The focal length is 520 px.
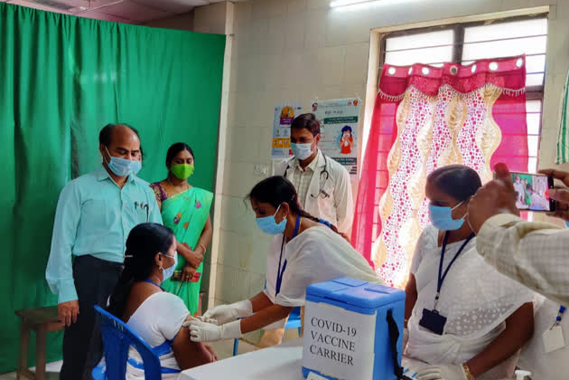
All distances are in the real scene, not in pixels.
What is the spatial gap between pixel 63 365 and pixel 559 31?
9.55ft

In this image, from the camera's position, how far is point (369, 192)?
11.0 feet

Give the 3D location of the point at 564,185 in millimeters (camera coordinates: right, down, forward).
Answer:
(639, -9, 1175)

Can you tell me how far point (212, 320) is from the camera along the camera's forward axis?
1890mm

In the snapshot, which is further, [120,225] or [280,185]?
[120,225]

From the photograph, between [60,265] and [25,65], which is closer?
[60,265]

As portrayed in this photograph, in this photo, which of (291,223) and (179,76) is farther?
(179,76)

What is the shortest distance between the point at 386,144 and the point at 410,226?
1.84 ft

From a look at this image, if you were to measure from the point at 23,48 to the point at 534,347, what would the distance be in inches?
127

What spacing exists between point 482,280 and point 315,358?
0.57 m

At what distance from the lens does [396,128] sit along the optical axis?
3213mm

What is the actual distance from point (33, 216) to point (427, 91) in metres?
2.55

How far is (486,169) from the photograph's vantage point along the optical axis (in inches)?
111

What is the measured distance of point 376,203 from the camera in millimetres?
3342

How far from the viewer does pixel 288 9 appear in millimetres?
3962

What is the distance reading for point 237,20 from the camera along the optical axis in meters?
4.31

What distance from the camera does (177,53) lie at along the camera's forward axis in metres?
3.98

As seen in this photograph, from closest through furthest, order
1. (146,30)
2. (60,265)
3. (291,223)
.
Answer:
(291,223) → (60,265) → (146,30)

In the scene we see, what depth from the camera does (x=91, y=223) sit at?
2.48 m

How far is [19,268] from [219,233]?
160 cm

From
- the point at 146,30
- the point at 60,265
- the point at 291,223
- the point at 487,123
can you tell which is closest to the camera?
the point at 291,223

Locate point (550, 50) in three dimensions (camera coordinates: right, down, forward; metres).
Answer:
(1.36, -0.71, 2.64)

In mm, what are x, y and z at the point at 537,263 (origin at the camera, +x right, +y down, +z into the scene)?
(379, 110, 771)
